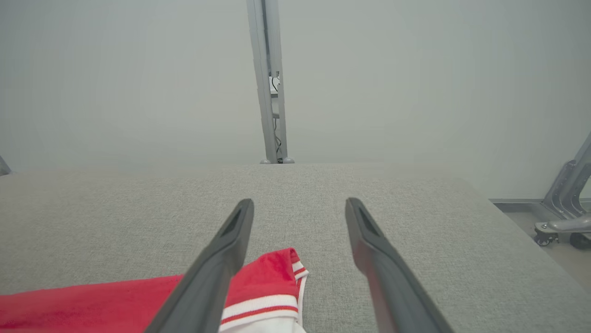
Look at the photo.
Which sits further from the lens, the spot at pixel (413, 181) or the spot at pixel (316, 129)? spot at pixel (316, 129)
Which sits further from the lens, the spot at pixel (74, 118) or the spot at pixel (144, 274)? spot at pixel (74, 118)
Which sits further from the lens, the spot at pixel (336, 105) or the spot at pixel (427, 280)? spot at pixel (336, 105)
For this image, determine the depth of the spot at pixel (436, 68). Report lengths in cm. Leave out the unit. 60.9
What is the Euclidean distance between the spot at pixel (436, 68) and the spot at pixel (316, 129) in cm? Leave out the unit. 36.9
